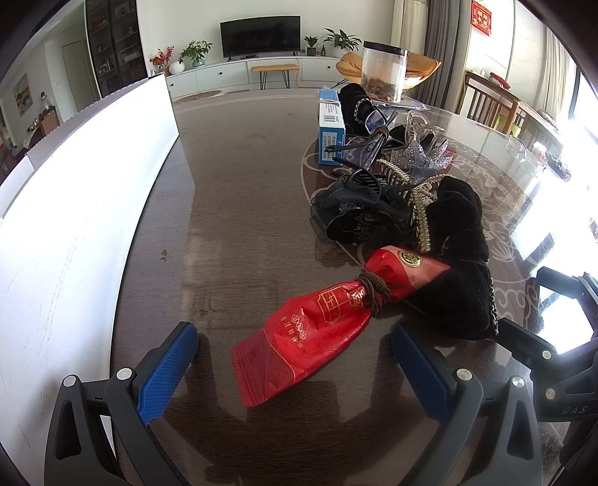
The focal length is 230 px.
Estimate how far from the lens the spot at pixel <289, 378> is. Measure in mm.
Approx. 76 millimeters

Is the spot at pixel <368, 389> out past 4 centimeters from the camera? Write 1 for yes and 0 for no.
1

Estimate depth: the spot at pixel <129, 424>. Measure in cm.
Approx. 4.0 centimeters

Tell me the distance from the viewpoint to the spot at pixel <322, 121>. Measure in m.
Approx. 0.177 meters

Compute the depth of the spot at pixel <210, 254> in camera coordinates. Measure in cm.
Approx. 14.5 centimeters

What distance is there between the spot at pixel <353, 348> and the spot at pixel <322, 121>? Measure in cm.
Approx. 18.1 centimeters

